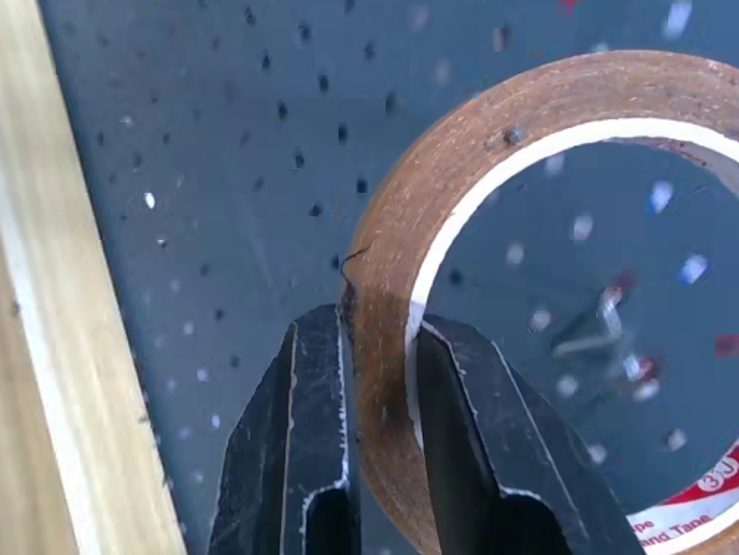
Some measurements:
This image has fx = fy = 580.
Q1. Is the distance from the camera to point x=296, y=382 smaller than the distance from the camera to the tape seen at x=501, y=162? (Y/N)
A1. Y

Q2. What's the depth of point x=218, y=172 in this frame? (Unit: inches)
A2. 10.7 in

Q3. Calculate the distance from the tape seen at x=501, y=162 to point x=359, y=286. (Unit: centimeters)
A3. 3.1 cm

